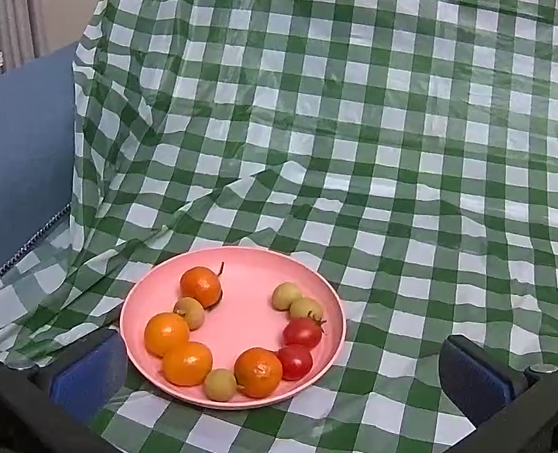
The distance between the lens and the spot at pixel (281, 326) is 45.5 centimeters.
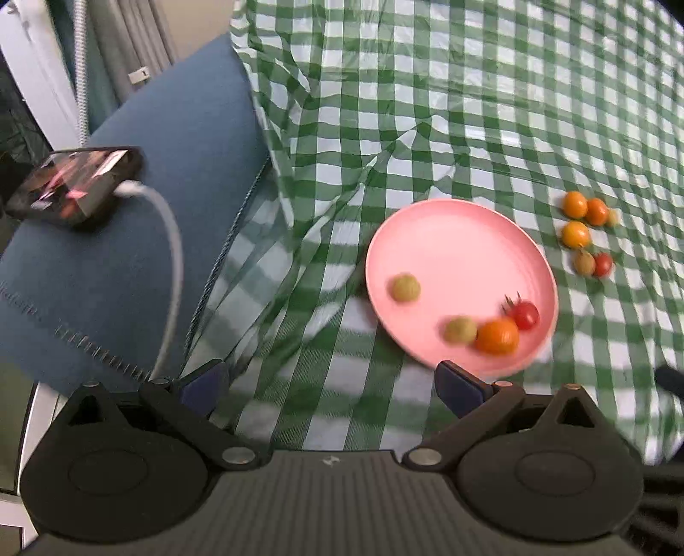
The distance between the lens and the spot at pixel (365, 111) is 42.9 centimeters.
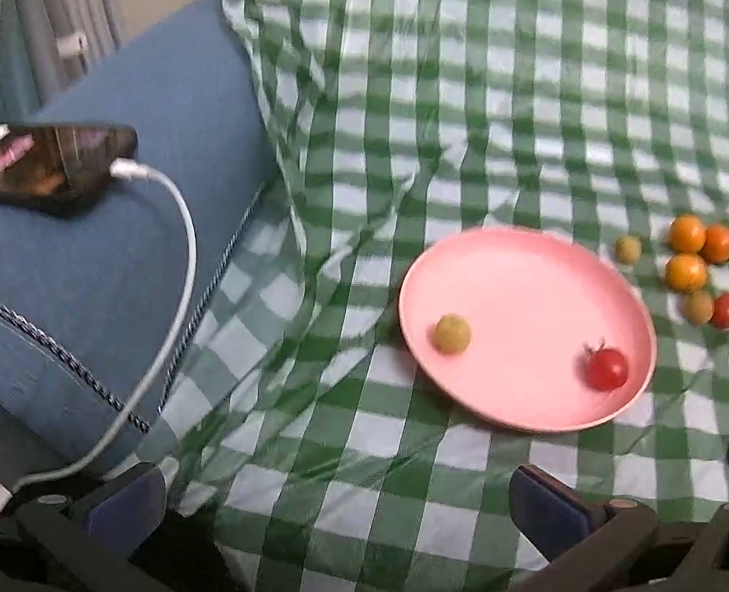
The distance between the lens and the spot at pixel (582, 467) is 31.1 centimeters.
